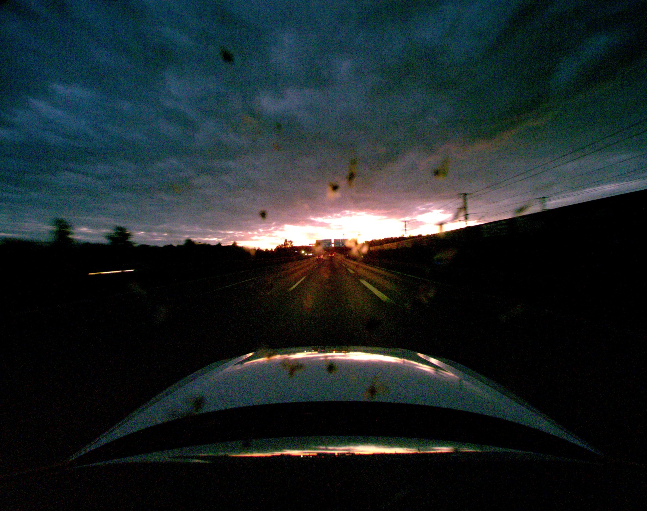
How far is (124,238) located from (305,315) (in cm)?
5391

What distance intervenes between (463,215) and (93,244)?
71.7m

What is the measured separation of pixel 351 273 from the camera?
19.1m

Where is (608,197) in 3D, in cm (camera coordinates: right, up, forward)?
(2137, 425, 1842)

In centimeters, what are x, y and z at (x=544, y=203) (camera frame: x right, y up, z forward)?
(5503, 1259, 6157)

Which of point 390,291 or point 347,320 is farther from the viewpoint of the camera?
point 390,291

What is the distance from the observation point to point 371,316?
581cm

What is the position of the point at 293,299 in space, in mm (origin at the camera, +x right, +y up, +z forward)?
(-1167, -1536, 8272)

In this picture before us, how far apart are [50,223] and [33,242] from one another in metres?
5.38

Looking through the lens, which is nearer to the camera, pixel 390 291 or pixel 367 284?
pixel 390 291

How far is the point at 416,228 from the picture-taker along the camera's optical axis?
16.7 metres

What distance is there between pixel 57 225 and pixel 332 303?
51080 millimetres

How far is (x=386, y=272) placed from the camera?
65.4 feet

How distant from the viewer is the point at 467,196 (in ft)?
176

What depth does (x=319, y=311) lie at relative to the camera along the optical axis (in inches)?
254

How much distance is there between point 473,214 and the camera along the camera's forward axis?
54.4m

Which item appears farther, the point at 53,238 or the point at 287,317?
the point at 53,238

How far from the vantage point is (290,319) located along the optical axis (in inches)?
224

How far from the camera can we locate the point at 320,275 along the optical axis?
59.2 feet

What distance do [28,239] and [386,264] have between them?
47.0 m

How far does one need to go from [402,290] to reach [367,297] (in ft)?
7.03

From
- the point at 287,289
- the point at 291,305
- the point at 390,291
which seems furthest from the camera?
the point at 287,289

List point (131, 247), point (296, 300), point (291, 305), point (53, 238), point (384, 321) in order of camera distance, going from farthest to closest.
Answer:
1. point (131, 247)
2. point (53, 238)
3. point (296, 300)
4. point (291, 305)
5. point (384, 321)
